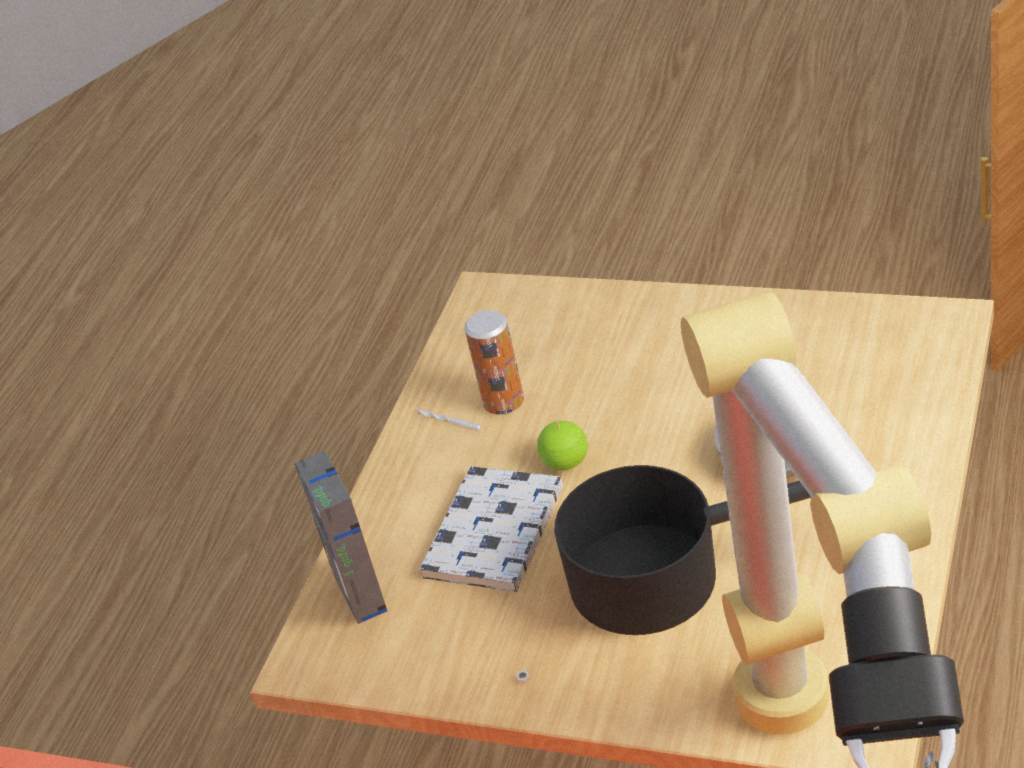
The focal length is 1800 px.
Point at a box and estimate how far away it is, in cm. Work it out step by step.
Position in the image: (341, 536)
Edges: (313, 455), (370, 618)
Size in pixels = √((370 − 313)² + (618 − 455)²) = 173 px
True size ≈ 20.3 cm
Distance = focal length × true size / size in pixels = 1800 × 20.3 / 173 = 211.2 cm
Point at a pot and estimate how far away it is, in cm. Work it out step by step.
Position in the image: (638, 541)
Edges: (616, 632), (654, 466)
Size in pixels = √((654 − 616)² + (632 − 466)²) = 170 px
True size ≈ 19.3 cm
Distance = focal length × true size / size in pixels = 1800 × 19.3 / 170 = 204.4 cm
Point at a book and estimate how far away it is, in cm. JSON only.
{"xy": [492, 528], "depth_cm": 208.7}
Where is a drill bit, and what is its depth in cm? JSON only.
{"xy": [451, 420], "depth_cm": 225.5}
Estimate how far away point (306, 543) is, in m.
3.113
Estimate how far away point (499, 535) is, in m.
2.076
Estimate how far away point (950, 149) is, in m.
3.651
